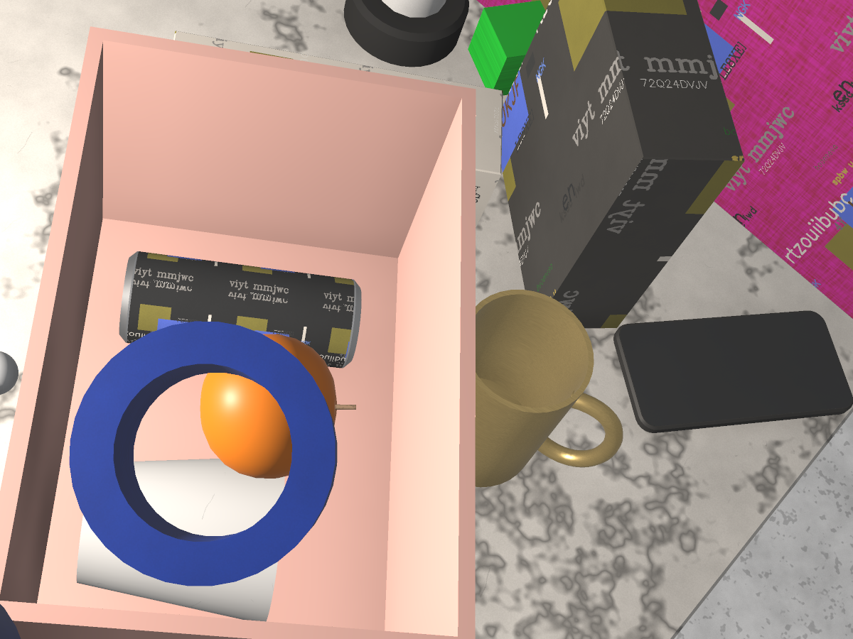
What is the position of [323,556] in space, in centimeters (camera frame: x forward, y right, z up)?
(70.4, -5.7, -13.3)

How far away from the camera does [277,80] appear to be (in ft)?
2.148

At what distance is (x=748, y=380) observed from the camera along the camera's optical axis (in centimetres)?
81.7

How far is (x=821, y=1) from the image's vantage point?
99.2 cm

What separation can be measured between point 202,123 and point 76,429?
0.217m

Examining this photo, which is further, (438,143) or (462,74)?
(462,74)

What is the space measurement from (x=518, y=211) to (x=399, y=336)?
0.426ft

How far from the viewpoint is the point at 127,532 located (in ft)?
1.749

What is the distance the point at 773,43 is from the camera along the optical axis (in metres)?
1.048

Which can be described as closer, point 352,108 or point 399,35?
point 352,108

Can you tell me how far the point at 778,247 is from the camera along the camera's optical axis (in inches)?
46.66

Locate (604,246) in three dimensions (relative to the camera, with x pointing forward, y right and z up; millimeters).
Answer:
(722, 102, 42)

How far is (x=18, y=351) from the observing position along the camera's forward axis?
28.48 inches

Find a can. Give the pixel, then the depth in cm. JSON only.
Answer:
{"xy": [242, 302], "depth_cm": 70.9}

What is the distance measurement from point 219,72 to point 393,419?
229 millimetres

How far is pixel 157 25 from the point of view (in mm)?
855

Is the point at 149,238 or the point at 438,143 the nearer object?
the point at 438,143

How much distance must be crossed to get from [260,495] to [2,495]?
14.4 cm

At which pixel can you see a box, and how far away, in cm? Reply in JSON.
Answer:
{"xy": [613, 149], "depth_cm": 67.9}
